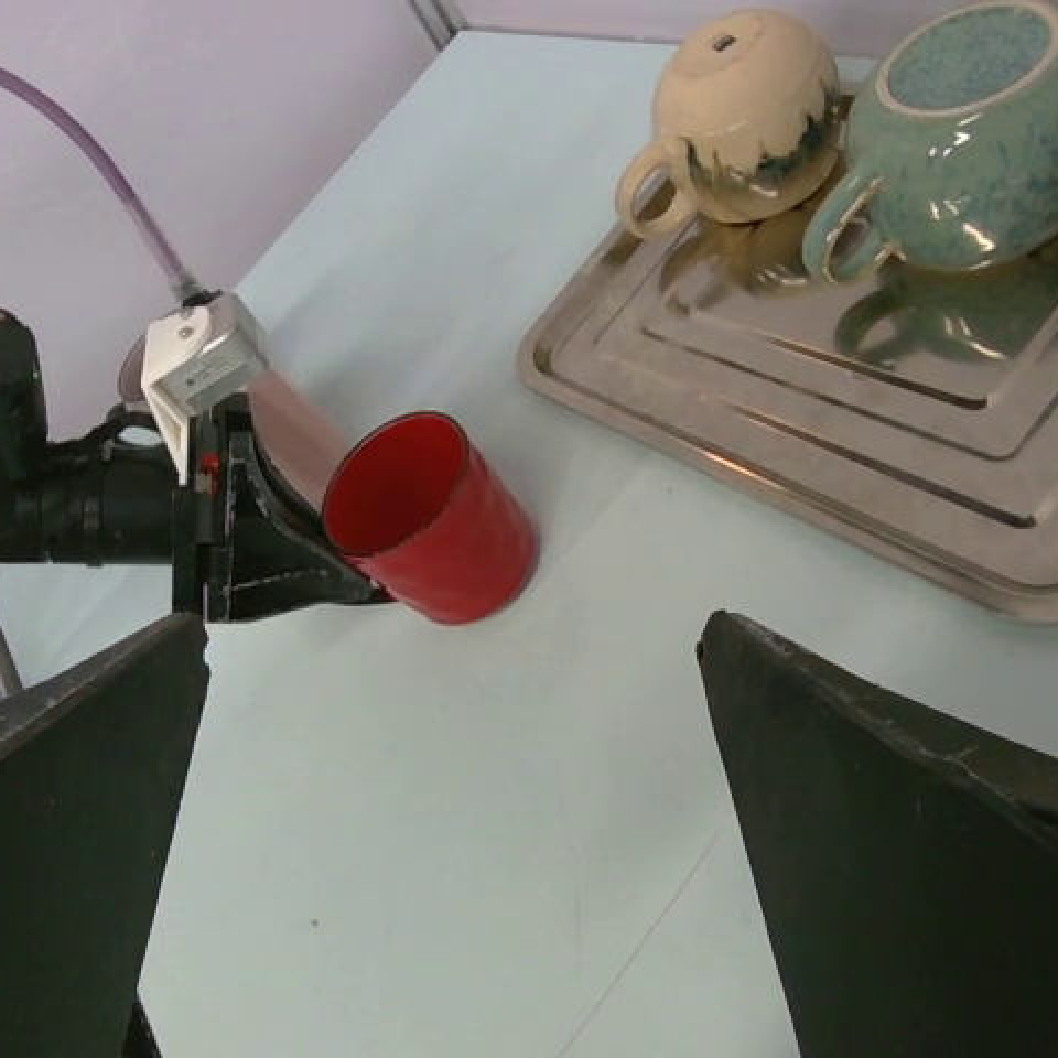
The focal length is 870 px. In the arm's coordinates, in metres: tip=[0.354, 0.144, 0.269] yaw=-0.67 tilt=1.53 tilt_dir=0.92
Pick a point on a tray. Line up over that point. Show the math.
Tray: at (957, 424)
Spot straight below the gripper: (786, 920)
Error right in the image ~ 0.121 m
Error up in the image ~ 0.192 m
Image right, in the arm's axes = (cos(yaw), sin(yaw)) = (cos(-0.67), sin(-0.67)) = (0.784, -0.621)
Image up, in the arm's axes = (-sin(yaw), cos(yaw)) = (0.621, 0.784)
Move = error right * image right + error up * image up = 0.121 * (0.784, -0.621) + 0.192 * (0.621, 0.784) = (0.214, 0.075) m
New position = tip + move = (0.354, 0.144) + (0.214, 0.075) = (0.568, 0.219) m
Length of the move = sqrt(0.214**2 + 0.075**2) = 0.227 m
Lined up before the move (within 0.02 m)? 0.227 >= 0.02, so no
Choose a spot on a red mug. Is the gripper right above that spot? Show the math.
Red mug: at (422, 545)
Spot straight below the gripper: (786, 920)
Error right in the image ~ -0.114 m
Error up in the image ~ 0.163 m
Image right, in the arm's axes = (cos(yaw), sin(yaw)) = (cos(-0.67), sin(-0.67)) = (0.784, -0.621)
Image up, in the arm's axes = (-sin(yaw), cos(yaw)) = (0.621, 0.784)
Move = error right * image right + error up * image up = -0.114 * (0.784, -0.621) + 0.163 * (0.621, 0.784) = (0.012, 0.199) m
New position = tip + move = (0.354, 0.144) + (0.012, 0.199) = (0.366, 0.343) m
Length of the move = sqrt(0.012**2 + 0.199**2) = 0.199 m
Lined up (within 0.02 m)? 0.199 >= 0.02, so no
